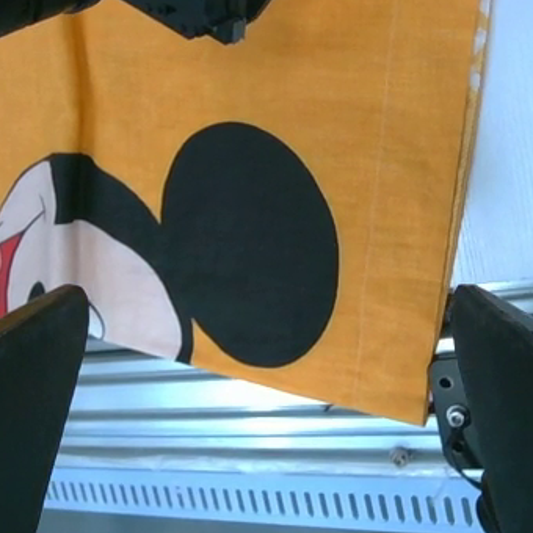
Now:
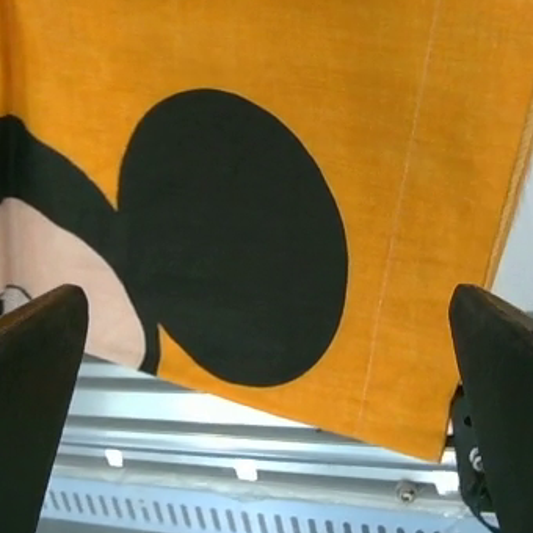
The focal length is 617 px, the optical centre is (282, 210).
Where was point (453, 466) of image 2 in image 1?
[436, 428]
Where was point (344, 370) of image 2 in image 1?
[340, 346]
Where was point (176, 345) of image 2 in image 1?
[205, 336]
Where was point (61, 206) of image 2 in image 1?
[118, 223]
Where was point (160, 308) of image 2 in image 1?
[193, 303]
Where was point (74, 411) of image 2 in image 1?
[121, 406]
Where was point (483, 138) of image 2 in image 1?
[433, 143]
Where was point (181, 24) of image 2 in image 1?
[208, 74]
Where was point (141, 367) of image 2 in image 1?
[178, 358]
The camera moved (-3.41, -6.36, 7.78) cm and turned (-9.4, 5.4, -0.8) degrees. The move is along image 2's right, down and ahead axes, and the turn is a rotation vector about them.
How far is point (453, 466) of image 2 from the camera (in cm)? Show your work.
Match in image 1: (436, 428)
Lens distortion: small
With the camera's turn undone = (436, 428) rotated by (9.4, -5.4, 0.8) degrees = (368, 318)
Shift in y = 318 - 466 = -148 px
Pixels from centre = 318 - 210 = 108 px
Depth = (focal length * move down - pixels from centre * move ahead) / shift = (617 * (-6.36) - 108 * 7.78) / (-148) = (-3924.12 - 840.24) / (-148) = -4764.36 / (-148) = 32.2 cm
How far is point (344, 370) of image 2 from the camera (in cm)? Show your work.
Match in image 1: (340, 346)
Lens distortion: small
With the camera's turn undone = (340, 346) rotated by (9.4, -5.4, 0.8) degrees = (280, 243)
Shift in y = 243 - 370 = -127 px
Pixels from centre = 243 - 210 = 33 px
Depth = (focal length * move down - pixels from centre * move ahead) / shift = (617 * (-6.36) - 33 * 7.78) / (-127) = (-3924.12 - 256.74) / (-127) = -4180.86 / (-127) = 32.9 cm
